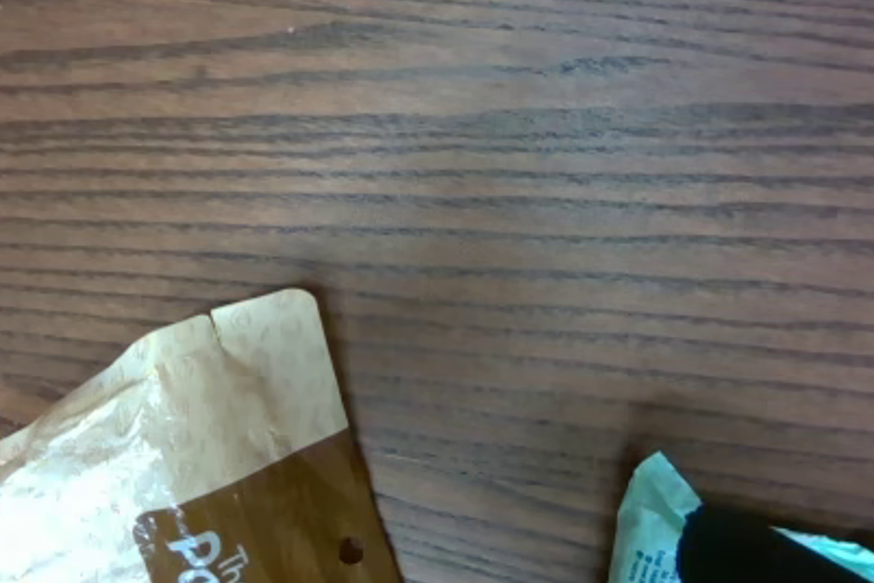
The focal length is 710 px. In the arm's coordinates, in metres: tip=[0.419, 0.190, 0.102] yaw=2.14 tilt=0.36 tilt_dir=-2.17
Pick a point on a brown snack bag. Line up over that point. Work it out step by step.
Brown snack bag: at (179, 544)
Where the gripper would land: (400, 367)
Offset right in the picture ~ -0.054 m
Offset up in the picture ~ -0.042 m
Picture right, in the arm's axes = (cos(yaw), sin(yaw)) = (cos(2.14), sin(2.14)) = (-0.539, 0.842)
Picture up, in the arm's axes = (-sin(yaw), cos(yaw)) = (-0.842, -0.539)
Move = offset right * picture right + offset up * picture up = -0.054 * (-0.539, 0.842) + (-0.042) * (-0.842, -0.539) = (0.064, -0.023) m
New position = tip + move = (0.419, 0.190) + (0.064, -0.023) = (0.483, 0.167) m
Distance to move = sqrt(0.064**2 + (-0.023)**2) = 0.068 m
Lined up before the move (within 0.02 m)? 0.068 >= 0.02, so no
